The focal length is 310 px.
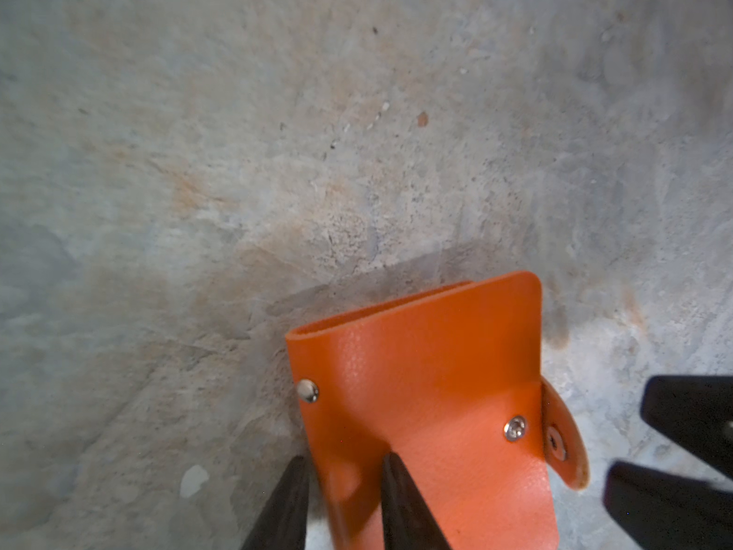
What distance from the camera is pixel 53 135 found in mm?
64

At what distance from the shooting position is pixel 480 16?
10.1 centimetres

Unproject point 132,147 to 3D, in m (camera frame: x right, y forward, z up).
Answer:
(-0.055, 0.070, 0.028)

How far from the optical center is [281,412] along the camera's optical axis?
90 millimetres

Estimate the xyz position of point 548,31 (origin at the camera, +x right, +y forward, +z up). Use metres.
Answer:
(0.059, 0.111, 0.074)

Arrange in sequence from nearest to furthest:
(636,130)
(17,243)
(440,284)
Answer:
(17,243), (440,284), (636,130)

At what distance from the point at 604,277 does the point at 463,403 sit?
0.087m

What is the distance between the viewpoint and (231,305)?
0.082 metres

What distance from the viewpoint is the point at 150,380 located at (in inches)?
2.99

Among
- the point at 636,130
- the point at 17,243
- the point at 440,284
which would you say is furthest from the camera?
the point at 636,130

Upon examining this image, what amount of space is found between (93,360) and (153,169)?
4.6 centimetres

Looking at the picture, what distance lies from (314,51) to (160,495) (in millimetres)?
120

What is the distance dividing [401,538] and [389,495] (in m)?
0.013

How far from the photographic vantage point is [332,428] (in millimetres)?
82

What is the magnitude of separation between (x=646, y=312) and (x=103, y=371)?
20.7cm

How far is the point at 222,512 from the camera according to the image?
8.6cm

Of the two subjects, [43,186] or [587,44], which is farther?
[587,44]

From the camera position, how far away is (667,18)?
0.427 ft

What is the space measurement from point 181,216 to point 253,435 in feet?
0.198

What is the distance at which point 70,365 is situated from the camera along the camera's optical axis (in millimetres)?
69

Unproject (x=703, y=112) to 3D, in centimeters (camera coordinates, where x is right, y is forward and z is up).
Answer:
(13.9, 14.6, 6.3)

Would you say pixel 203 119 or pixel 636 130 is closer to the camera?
pixel 203 119
